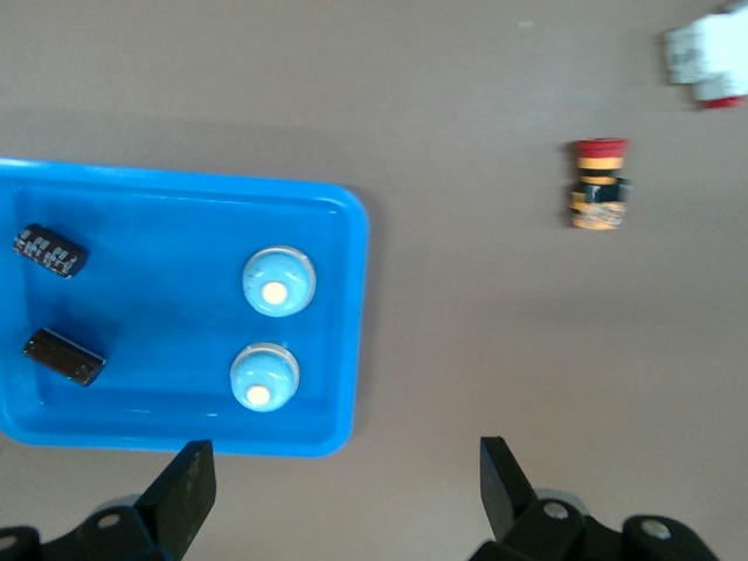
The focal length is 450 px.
The tray at (157, 304) appears at a camera distance of 41.9 cm.
With respect to the gripper tips, the lateral displacement of the tray at (157, 304) is 19.1 cm left.
